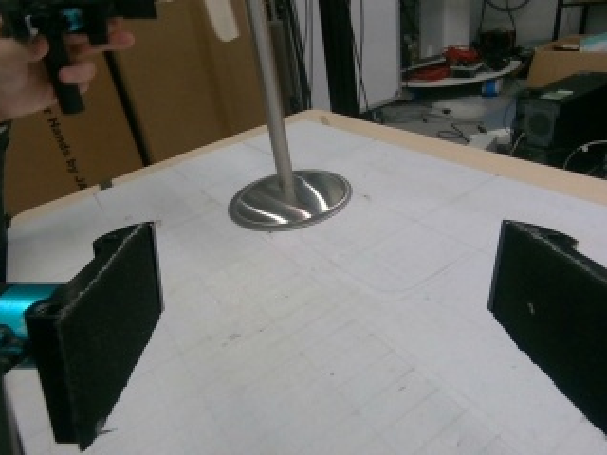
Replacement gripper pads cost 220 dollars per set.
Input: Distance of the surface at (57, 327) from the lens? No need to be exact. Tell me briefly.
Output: 63 millimeters, roughly.
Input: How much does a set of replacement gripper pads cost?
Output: A set of replacement gripper pads costs 220 dollars.
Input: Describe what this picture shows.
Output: A metal pole on a round, shiny base stands on a white tabletop between two black gripper fingers, with cardboard and cluttered equipment in the background.
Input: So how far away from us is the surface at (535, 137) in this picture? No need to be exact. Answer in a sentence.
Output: Its depth is about 1545 millimeters.
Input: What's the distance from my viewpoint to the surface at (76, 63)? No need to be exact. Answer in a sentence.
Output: Its depth is about 383 millimeters.
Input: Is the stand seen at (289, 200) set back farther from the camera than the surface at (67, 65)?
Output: yes
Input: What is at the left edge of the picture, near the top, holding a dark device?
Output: It is a person's hand.
